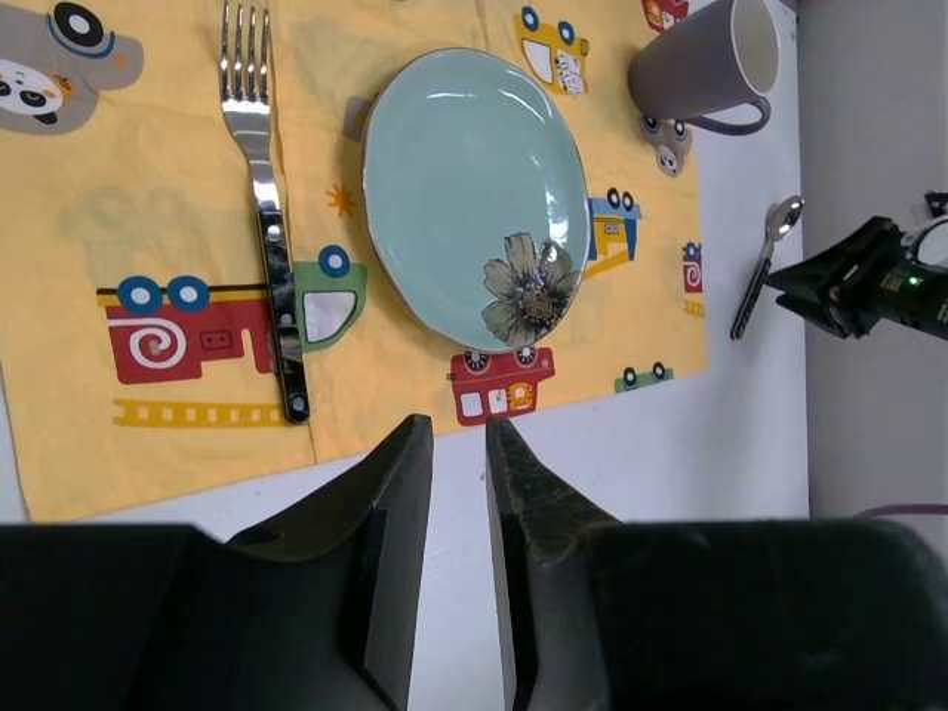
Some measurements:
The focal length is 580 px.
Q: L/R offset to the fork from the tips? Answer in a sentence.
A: The side-to-side move that centers the gripper on the fork is 11.4 centimetres left.
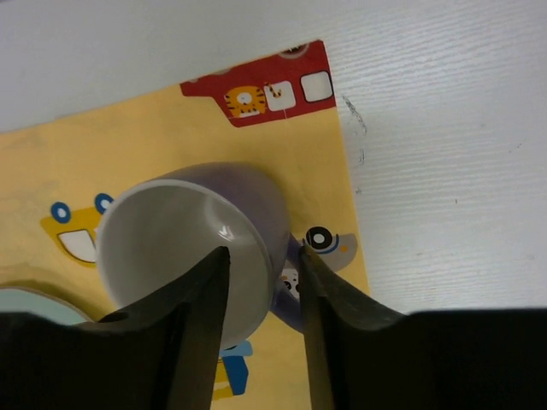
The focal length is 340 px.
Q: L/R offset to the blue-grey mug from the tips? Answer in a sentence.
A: The side-to-side move that centers the gripper on the blue-grey mug is 5.7 centimetres left.
